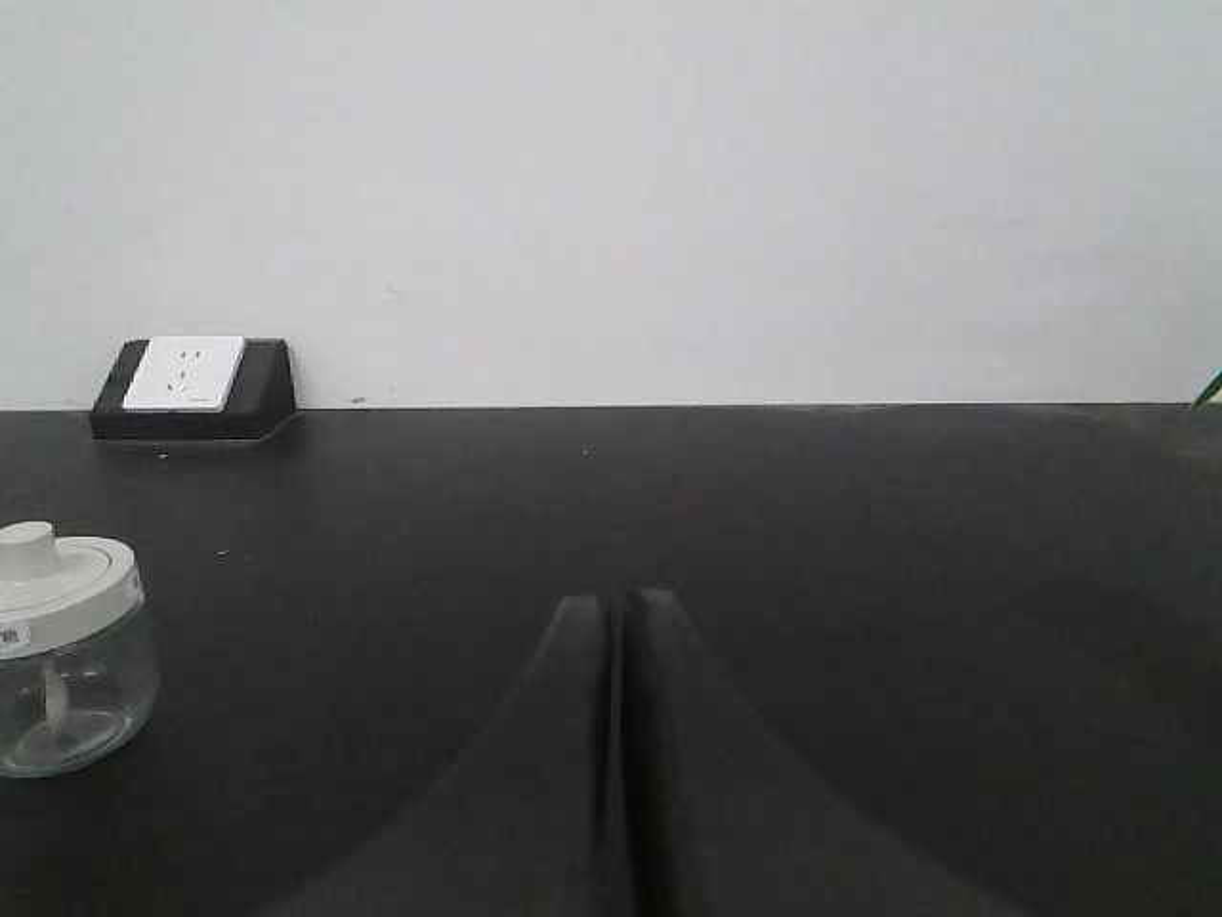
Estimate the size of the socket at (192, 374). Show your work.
Actual size ≈ 9.1 cm
Edge pixels: (132, 374), (235, 374)
Apparent size = 235 - 132 = 103 px
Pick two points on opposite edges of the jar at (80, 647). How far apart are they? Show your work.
Actual size ≈ 9.9 cm
Edge pixels: (80, 537), (80, 768)
Apparent size = 768 - 537 = 231 px
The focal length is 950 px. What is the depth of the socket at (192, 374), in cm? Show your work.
Depth = focal length * actual size / apparent size = 950 * 9.1 / 103 = 83.9 cm
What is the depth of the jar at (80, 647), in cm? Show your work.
Depth = focal length * actual size / apparent size = 950 * 9.9 / 231 = 40.7 cm
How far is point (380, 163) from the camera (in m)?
0.821
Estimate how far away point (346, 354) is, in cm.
88.4
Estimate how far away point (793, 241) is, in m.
0.835
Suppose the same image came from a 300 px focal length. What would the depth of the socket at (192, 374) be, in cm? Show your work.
Depth = focal length * actual size / apparent size = 300 * 9.1 / 103 = 26.5 cm
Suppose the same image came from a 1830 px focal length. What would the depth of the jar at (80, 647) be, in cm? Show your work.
Depth = focal length * actual size / apparent size = 1830 * 9.9 / 231 = 78.4 cm
